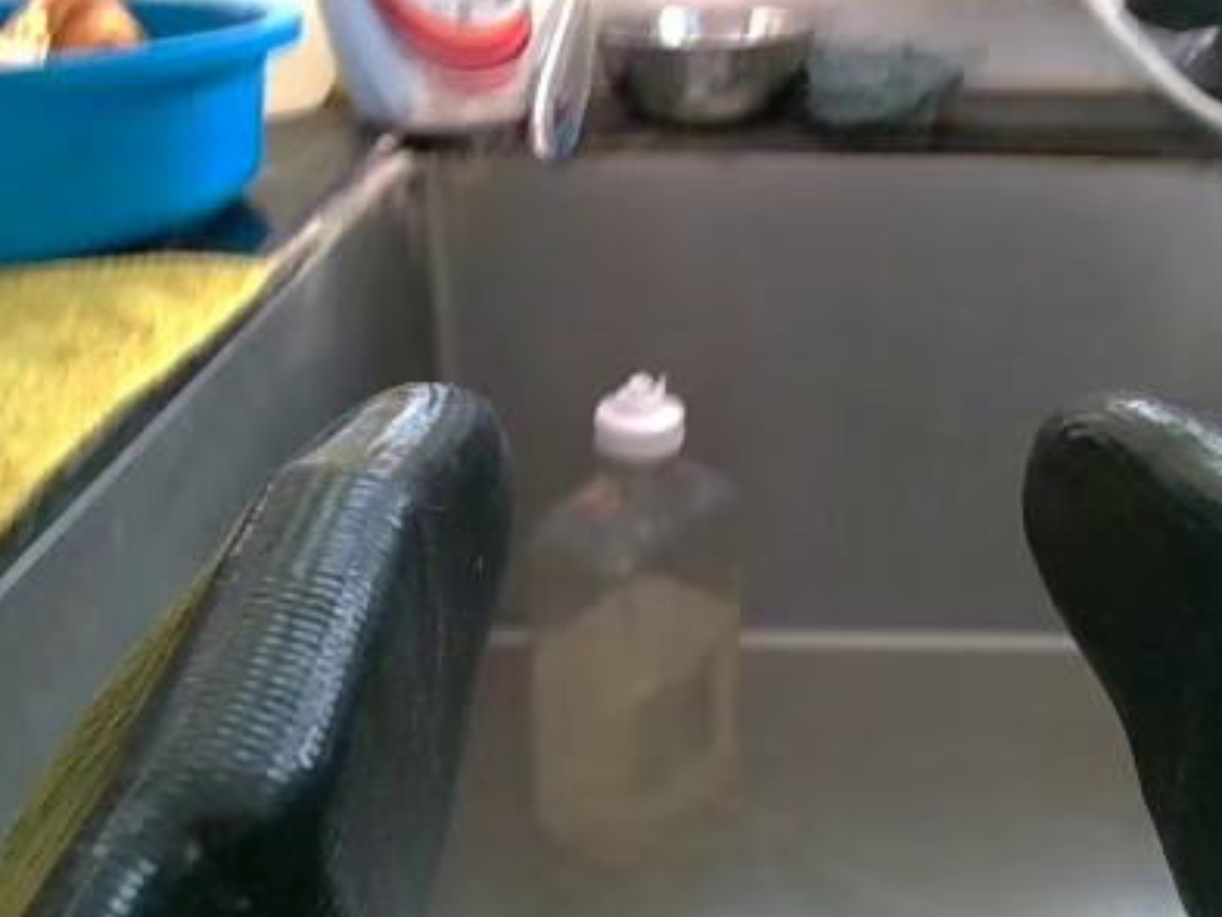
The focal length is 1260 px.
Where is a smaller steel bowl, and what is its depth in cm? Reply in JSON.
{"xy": [685, 63], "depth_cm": 45.6}
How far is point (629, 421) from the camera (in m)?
0.397
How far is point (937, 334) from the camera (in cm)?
48.1
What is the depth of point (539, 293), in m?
0.480
